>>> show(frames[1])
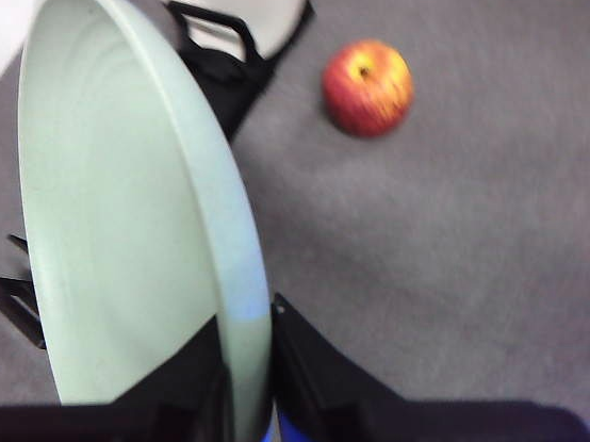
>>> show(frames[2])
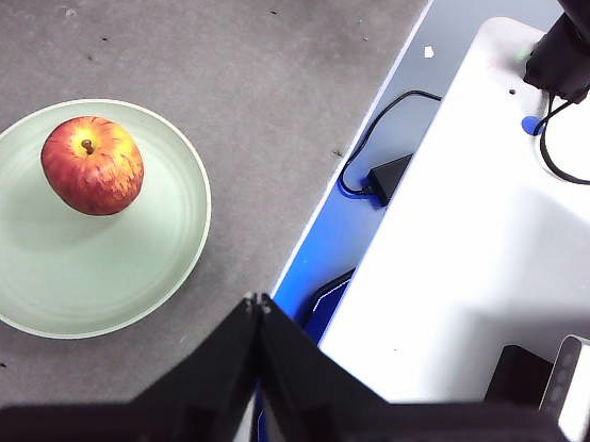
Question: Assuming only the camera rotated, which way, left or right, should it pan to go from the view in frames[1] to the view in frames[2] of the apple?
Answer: right

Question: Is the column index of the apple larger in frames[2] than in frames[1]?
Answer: no

